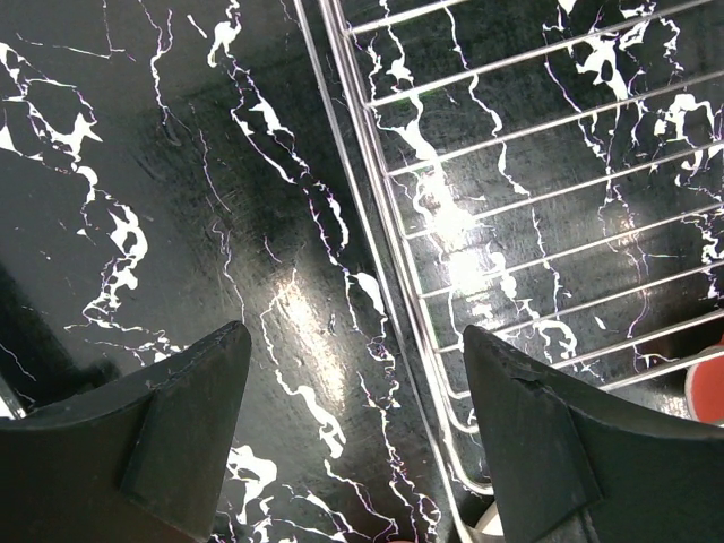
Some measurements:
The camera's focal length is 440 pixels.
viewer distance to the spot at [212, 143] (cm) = 21
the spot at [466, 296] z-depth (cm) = 24
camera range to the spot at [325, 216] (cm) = 22
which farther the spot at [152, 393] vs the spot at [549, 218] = spot at [549, 218]
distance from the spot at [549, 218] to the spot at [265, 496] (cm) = 23
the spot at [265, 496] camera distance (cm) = 27
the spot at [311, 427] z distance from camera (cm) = 26
